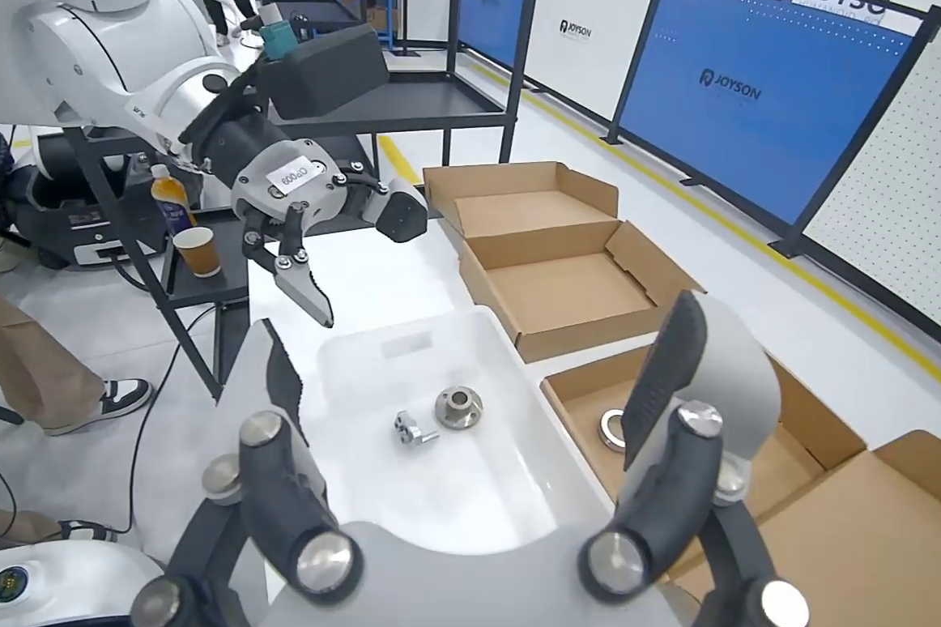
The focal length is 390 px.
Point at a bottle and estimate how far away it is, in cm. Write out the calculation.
Pixel: (168, 190)
Edge pixels: (156, 164), (185, 229)
Span in the image = sqrt((185 - 156)^2 + (229 - 164)^2) = 71 px
Real span ≈ 14.4 cm
Distance from the camera = focal length * real span / span in the image = 390 * 14.4 / 71 = 79.1 cm
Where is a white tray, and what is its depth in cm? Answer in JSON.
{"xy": [496, 484], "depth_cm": 38.9}
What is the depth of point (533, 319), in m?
0.563
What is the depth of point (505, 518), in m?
0.368
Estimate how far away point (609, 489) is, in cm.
39.7
